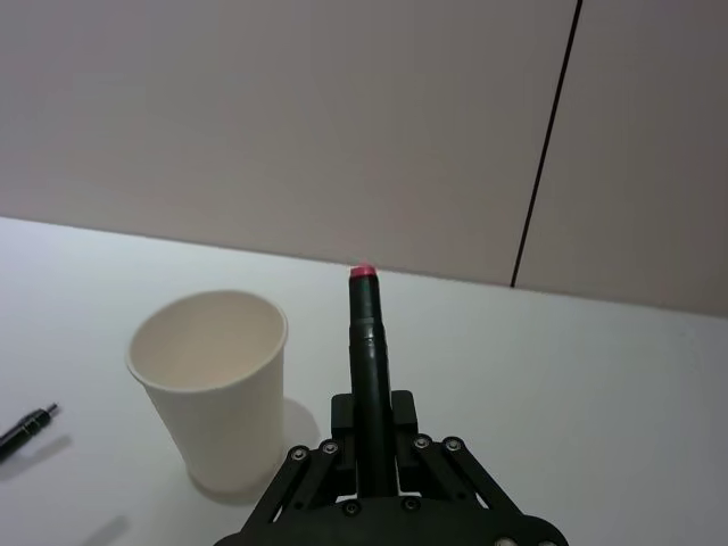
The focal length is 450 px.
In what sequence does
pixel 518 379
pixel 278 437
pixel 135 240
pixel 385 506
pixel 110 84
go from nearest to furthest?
1. pixel 385 506
2. pixel 278 437
3. pixel 518 379
4. pixel 110 84
5. pixel 135 240

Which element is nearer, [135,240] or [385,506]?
[385,506]

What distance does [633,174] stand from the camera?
1.363 ft

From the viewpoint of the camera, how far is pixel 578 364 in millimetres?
417

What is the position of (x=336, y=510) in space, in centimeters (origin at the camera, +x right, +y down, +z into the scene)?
(-0.6, 5.9, 11.2)

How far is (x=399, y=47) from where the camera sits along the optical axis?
0.402 m

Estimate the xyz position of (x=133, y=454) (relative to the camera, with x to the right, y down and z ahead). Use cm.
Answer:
(-17.2, 13.7, 33.7)

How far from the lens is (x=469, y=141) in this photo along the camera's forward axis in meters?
0.434

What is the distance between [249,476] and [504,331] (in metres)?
0.281

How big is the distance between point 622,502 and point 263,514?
0.295m

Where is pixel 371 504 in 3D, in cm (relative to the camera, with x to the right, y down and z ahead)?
(0.3, 5.8, 11.2)

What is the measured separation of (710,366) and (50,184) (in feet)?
2.562

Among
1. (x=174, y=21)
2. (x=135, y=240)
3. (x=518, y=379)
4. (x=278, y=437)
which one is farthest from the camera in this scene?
(x=135, y=240)

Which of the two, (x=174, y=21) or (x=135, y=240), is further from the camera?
(x=135, y=240)

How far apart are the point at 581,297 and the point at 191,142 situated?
0.472 meters

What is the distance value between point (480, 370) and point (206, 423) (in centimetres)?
25.6

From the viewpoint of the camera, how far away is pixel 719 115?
14.68 inches

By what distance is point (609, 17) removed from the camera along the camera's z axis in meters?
0.355

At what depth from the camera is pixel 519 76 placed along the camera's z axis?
393 mm

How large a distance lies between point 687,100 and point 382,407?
0.394 m

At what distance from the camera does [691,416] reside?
0.371 metres

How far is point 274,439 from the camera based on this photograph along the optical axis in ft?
0.969
